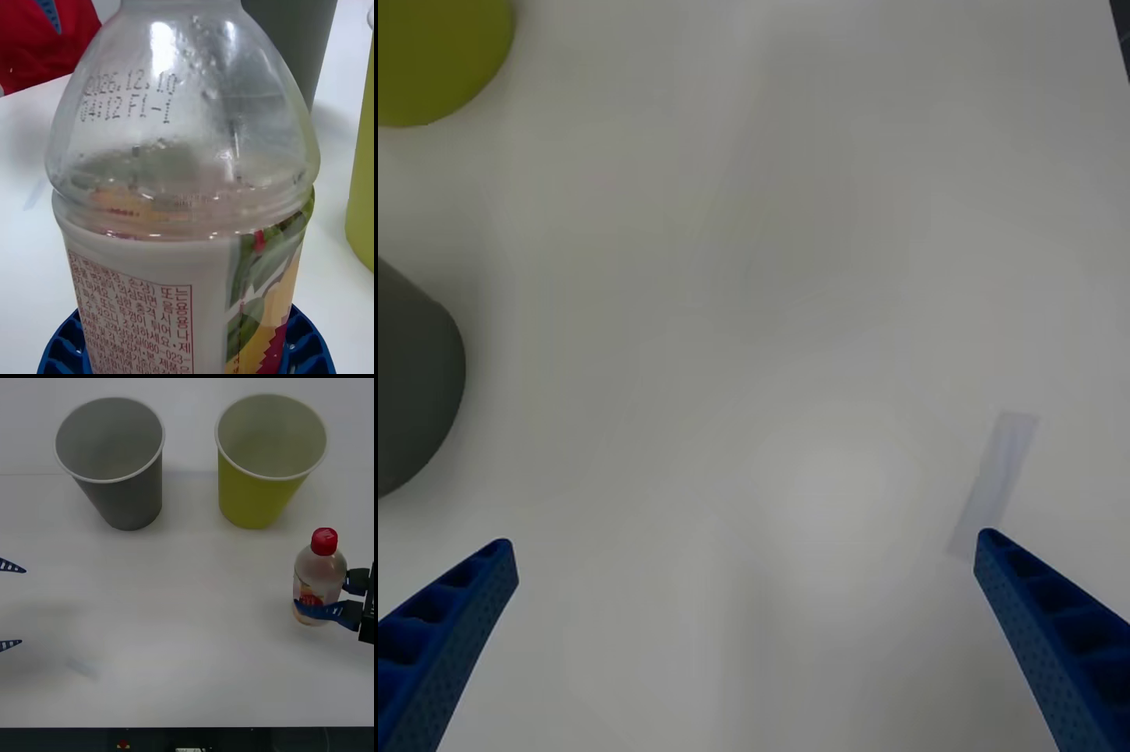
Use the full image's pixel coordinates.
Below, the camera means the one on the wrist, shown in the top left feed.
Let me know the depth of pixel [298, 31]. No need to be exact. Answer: 35 cm
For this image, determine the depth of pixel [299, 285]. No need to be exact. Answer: 32 cm
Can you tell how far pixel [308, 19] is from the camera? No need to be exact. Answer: 35 cm
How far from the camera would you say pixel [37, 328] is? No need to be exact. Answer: 31 cm
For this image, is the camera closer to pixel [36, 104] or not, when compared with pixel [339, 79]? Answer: no
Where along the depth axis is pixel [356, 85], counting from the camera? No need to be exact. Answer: 60 cm
